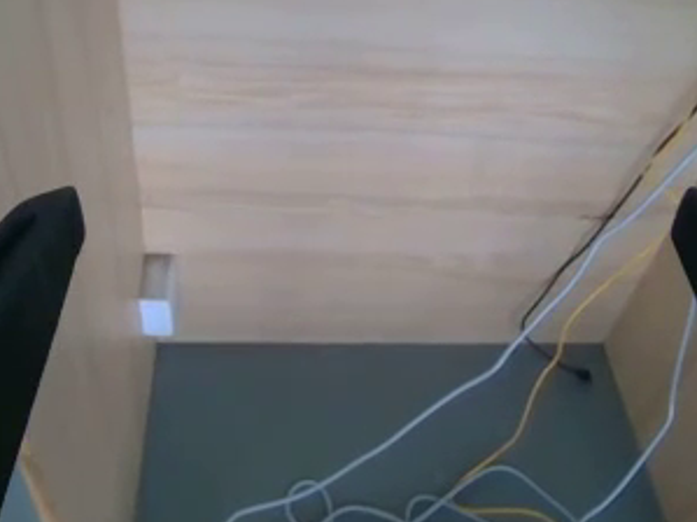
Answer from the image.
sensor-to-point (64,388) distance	60.5 cm
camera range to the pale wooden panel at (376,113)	94.0 cm
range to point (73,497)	66.2 cm
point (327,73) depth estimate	88.9 cm
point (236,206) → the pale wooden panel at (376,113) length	22.4 cm
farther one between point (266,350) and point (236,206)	Point (266,350)
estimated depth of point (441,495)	112.7 cm
